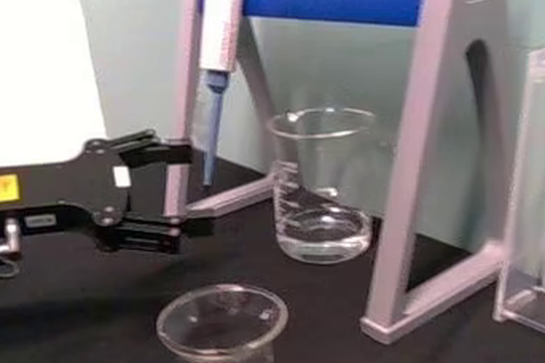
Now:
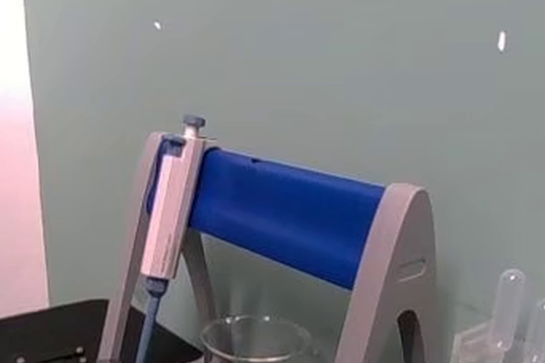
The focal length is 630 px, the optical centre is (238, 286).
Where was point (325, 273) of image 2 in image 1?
[388, 16]
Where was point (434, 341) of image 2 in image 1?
[507, 80]
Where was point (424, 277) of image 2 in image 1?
[494, 2]
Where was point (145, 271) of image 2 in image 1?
[204, 67]
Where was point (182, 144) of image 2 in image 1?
out of view
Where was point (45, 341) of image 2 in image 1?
hidden
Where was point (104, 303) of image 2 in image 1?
hidden
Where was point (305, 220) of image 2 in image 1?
out of view
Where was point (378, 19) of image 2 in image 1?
out of view
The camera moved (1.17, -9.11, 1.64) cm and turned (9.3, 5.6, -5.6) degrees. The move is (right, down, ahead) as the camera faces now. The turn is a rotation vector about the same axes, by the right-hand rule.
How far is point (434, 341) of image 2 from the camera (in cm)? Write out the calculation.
In image 1: (507, 80)
Lens distortion: small
With the camera's turn undone = (507, 80) rotated by (-9.3, -5.6, 5.6) degrees = (442, 216)
Parallax in y = 216 - 341 = -125 px
Pixels from centre = 216 - 286 = -70 px
Depth = (focal length * move down - pixels from centre * move ahead) / parallax = (630 * (-9.11) - (-70) * 1.64) / (-125) = (-5739.3 - (-114.8)) / (-125) = -5624.5 / (-125) = 45.0 cm
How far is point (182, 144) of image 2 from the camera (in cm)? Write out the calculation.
In image 1: out of view, so can't triangulate
Depth by eye ≈ 51.3 cm
